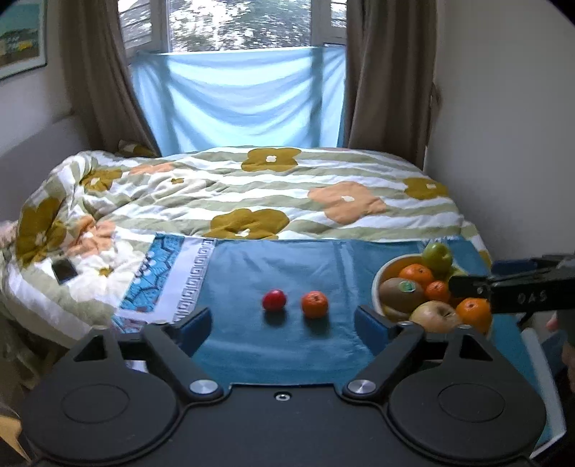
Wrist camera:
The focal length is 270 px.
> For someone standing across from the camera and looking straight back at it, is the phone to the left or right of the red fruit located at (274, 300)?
right
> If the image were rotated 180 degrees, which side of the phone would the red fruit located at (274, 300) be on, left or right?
left
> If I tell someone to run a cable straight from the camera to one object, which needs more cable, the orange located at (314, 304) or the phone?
the phone
